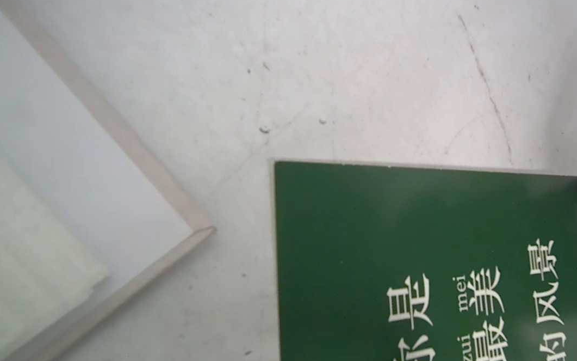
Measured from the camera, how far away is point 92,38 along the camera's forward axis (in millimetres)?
103

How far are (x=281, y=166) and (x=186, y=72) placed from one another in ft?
0.103

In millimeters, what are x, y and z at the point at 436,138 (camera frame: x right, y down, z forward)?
(51, -14, 120)

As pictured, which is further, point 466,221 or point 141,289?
point 466,221

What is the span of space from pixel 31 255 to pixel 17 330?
0.013 m

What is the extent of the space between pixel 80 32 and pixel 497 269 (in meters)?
0.131

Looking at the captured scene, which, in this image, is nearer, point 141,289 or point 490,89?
point 141,289

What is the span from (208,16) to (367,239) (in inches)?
2.80

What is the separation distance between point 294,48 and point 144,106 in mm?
42

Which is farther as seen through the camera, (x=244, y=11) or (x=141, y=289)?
(x=244, y=11)

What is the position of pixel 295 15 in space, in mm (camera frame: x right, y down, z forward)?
(4, -46, 117)

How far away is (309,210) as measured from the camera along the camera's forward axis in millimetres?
104

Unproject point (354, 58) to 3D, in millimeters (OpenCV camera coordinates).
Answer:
(22, -37, 120)

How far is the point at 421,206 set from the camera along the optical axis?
112mm

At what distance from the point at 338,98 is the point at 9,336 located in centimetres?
8.9

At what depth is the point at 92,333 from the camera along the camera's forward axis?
8.9 cm

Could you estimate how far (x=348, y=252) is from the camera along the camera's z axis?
0.339 feet

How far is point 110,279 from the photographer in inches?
3.59

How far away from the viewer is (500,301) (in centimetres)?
11.0

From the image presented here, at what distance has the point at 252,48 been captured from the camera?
11.2 centimetres

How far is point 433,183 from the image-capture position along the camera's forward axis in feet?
0.379
